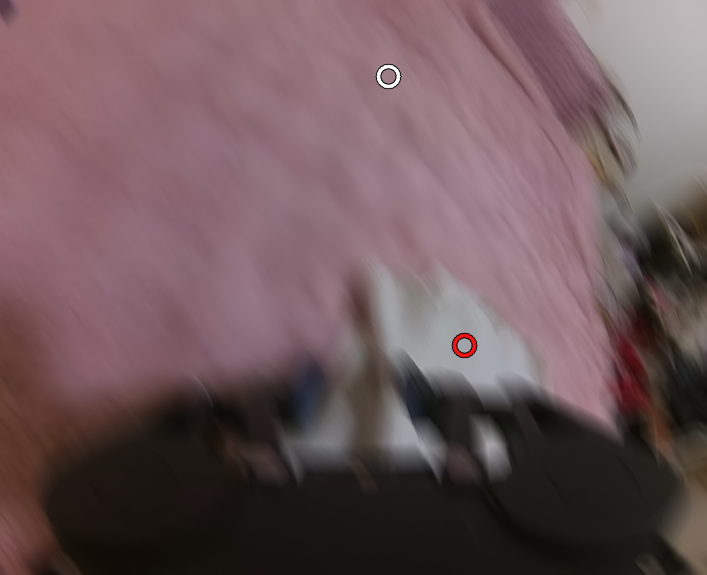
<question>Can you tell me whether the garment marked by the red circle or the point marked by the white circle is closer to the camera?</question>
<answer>the garment marked by the red circle</answer>
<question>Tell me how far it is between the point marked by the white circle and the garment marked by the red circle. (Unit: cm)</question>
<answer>32.9 centimetres</answer>
